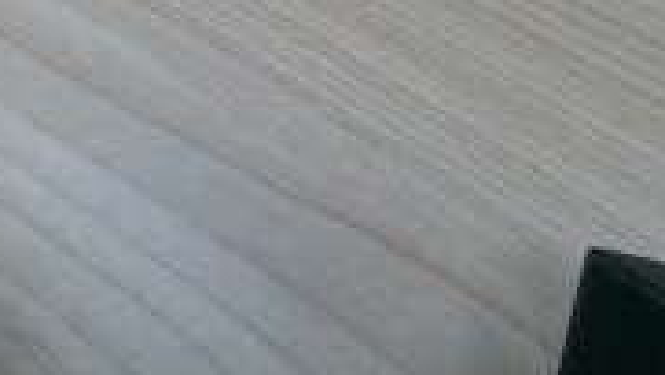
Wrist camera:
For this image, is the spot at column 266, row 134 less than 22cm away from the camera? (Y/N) Y
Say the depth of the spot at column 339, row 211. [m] It's about 0.118m away.
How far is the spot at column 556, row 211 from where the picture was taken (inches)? That's 4.9in.
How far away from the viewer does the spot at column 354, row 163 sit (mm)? Roughly 123mm.
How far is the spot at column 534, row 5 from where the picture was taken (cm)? Roughly 14.6cm.
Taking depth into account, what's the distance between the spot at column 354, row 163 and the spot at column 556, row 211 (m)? Around 0.029m, point to point.
